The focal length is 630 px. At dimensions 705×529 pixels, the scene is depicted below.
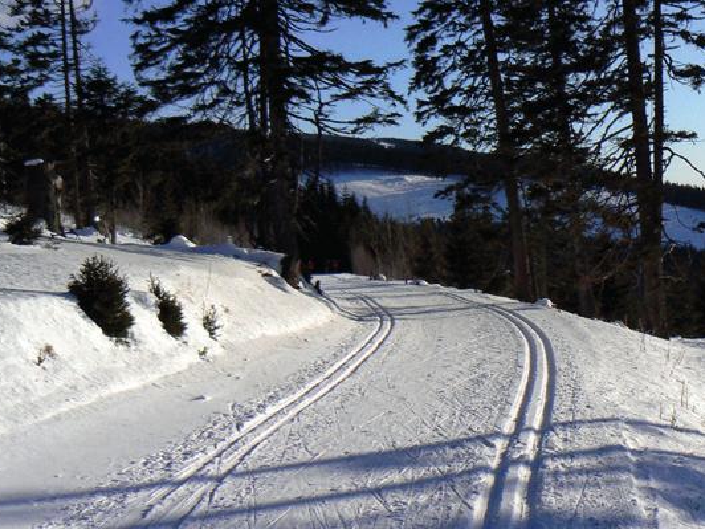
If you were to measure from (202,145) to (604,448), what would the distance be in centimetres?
1360

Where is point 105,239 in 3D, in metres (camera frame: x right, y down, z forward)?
(-6.62, -0.67, 17.26)

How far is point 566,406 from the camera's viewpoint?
649 centimetres

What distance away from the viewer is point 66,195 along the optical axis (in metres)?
31.7

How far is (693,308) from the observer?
44604 millimetres

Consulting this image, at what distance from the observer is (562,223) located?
50.6 ft

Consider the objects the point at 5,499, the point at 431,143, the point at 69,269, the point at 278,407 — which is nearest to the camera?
the point at 5,499

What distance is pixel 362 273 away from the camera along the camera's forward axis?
43.5 meters

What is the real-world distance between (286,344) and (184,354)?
2.44m

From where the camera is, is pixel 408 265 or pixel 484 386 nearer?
pixel 484 386

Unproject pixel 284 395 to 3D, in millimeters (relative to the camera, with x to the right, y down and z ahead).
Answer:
(-764, 1472, 7150)

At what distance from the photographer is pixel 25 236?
10777 mm

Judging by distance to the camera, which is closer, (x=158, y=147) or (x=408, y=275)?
(x=158, y=147)

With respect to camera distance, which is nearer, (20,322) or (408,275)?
(20,322)

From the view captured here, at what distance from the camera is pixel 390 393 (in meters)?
7.20

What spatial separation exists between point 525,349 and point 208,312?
16.5 ft

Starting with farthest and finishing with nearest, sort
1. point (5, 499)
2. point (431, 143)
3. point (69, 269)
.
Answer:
point (431, 143)
point (69, 269)
point (5, 499)

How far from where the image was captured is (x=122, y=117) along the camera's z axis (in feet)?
78.2

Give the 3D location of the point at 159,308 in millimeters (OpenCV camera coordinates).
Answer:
(-2723, 619, 9070)

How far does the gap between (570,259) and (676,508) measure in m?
17.9

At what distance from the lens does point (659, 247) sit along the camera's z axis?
43.2 ft

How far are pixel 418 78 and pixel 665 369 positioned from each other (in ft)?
47.1

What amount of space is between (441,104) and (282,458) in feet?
59.0
